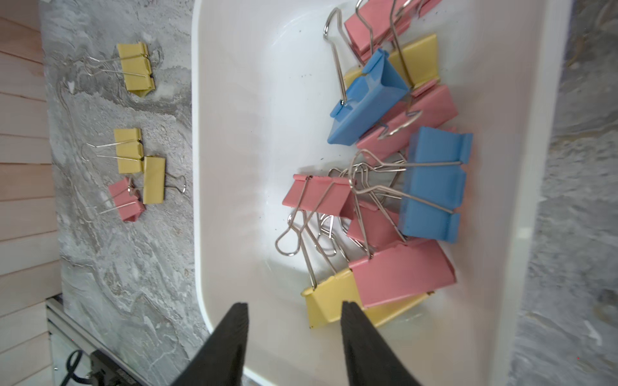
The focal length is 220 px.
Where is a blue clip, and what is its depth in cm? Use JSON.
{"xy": [376, 90], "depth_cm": 11.3}
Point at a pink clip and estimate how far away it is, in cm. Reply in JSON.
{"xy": [410, 268], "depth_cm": 12.1}
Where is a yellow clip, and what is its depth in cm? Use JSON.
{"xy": [136, 65], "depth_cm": 24.2}
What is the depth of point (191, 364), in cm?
6.1
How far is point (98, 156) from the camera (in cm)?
32.5
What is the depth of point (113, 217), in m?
0.321
